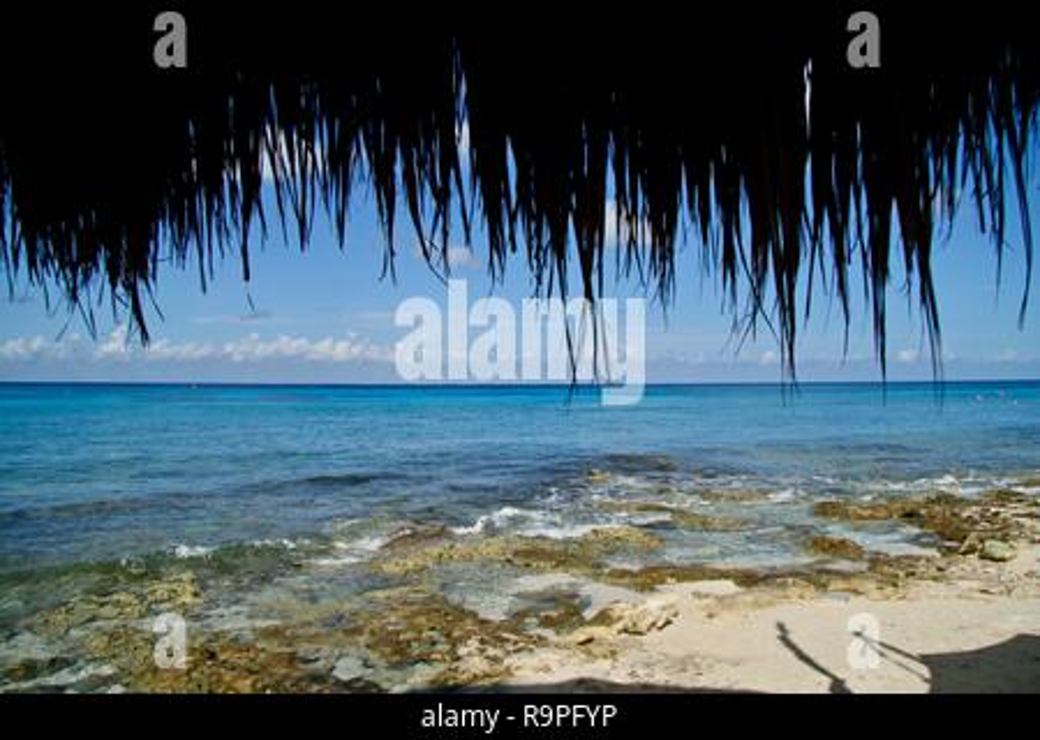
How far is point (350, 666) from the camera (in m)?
5.848
